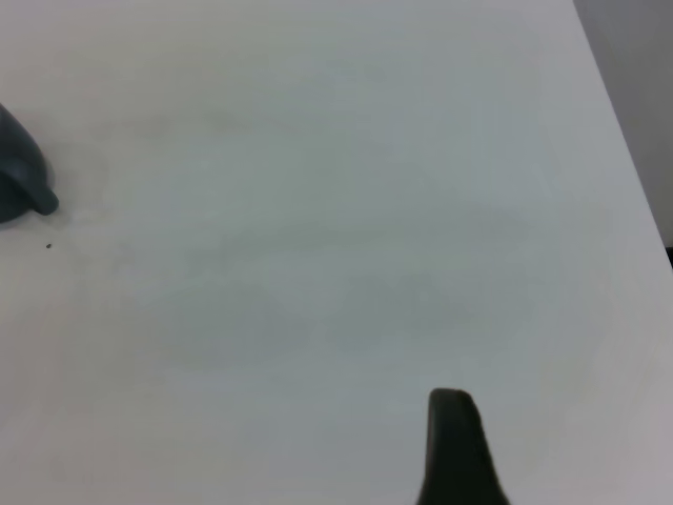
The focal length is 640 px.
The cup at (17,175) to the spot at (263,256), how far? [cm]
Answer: 20.5
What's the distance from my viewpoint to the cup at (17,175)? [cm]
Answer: 51.5
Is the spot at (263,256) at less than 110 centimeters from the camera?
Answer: yes
